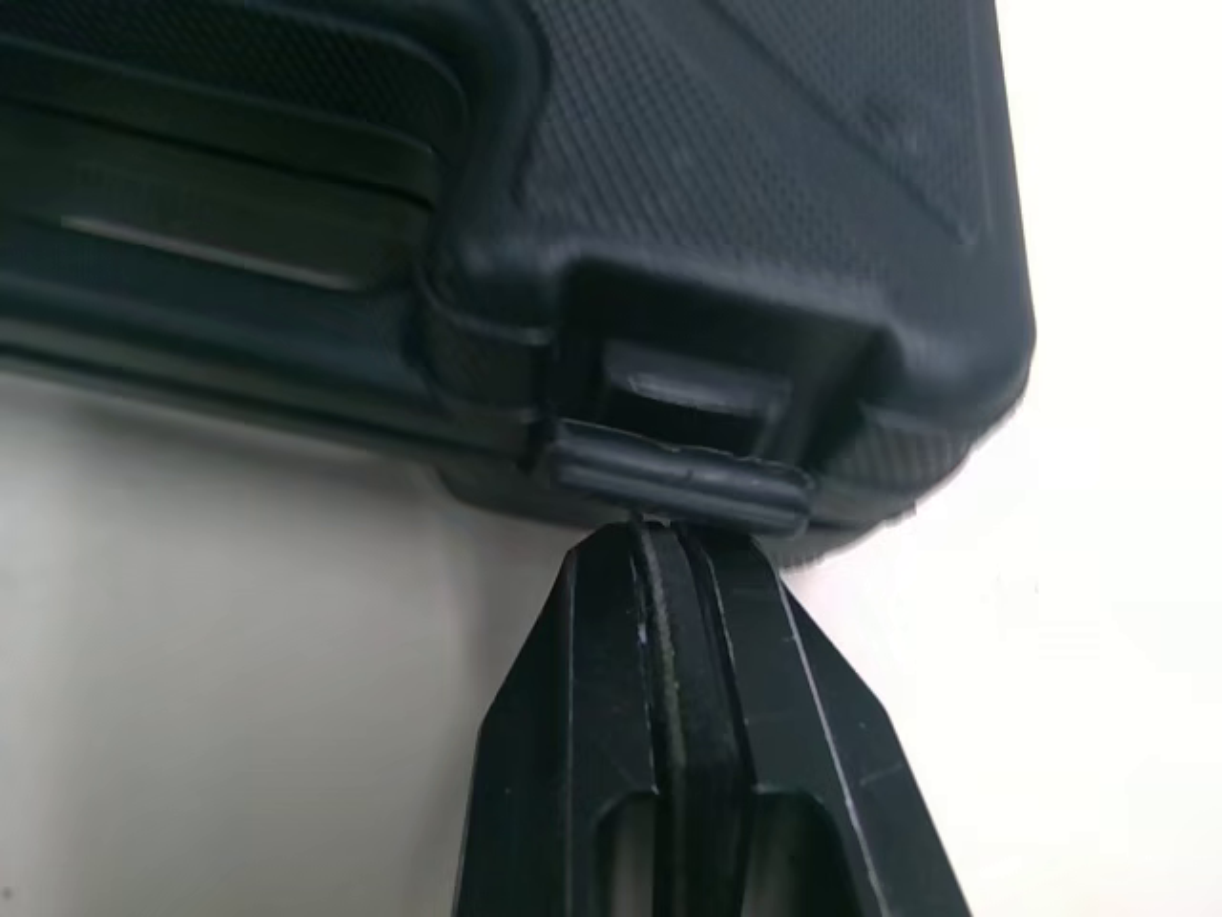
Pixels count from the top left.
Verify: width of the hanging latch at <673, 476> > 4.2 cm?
nope
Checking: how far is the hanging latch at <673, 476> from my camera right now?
7.4 cm
